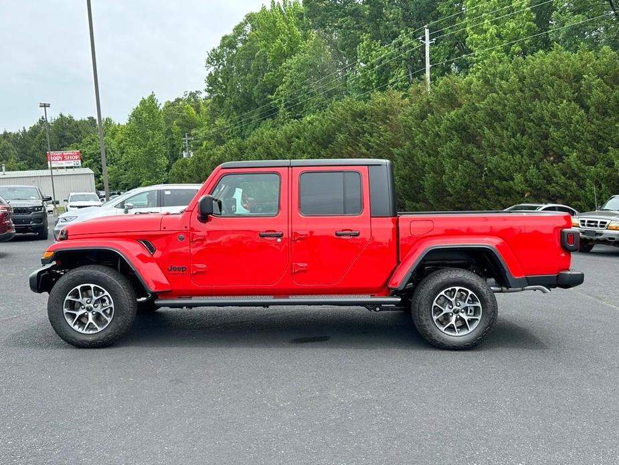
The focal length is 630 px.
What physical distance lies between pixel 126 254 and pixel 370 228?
8.11 ft

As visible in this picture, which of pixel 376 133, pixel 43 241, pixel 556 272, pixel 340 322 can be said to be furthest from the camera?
pixel 376 133

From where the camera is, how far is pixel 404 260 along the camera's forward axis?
623cm

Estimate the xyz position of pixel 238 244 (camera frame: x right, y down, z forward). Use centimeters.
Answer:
(-72, 12, 635)

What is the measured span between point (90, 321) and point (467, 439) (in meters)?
4.03

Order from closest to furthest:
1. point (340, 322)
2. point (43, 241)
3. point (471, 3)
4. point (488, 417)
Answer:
1. point (488, 417)
2. point (340, 322)
3. point (43, 241)
4. point (471, 3)

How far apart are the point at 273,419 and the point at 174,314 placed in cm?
414

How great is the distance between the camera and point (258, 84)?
70.6 metres

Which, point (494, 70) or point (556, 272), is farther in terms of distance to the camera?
point (494, 70)

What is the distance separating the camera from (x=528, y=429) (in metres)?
4.22

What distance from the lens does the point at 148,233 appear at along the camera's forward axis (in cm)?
643

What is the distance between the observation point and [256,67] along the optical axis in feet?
233

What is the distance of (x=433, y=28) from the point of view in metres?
52.3

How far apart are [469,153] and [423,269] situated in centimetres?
1652

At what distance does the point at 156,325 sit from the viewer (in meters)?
7.60

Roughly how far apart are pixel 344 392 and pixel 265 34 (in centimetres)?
7036

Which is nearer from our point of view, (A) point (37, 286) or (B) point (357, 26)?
(A) point (37, 286)

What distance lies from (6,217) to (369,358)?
13.2m

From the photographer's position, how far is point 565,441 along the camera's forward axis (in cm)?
401

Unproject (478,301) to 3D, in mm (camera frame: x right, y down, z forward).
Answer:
(1674, 678, 6203)

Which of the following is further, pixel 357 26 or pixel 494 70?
pixel 357 26

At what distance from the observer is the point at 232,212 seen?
21.2 feet

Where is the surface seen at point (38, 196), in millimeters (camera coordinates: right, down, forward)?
(-9579, -1265, 22172)
